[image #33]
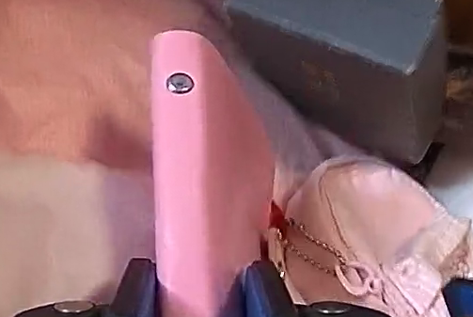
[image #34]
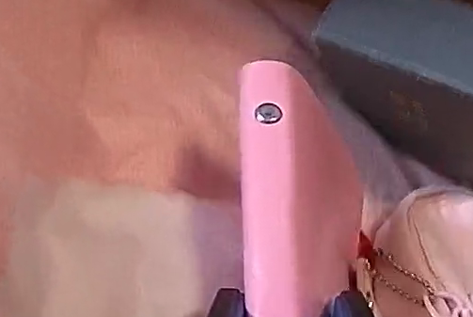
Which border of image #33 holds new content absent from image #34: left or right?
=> Right
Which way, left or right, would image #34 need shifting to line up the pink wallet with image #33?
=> Left
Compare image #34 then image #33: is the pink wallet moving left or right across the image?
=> Left
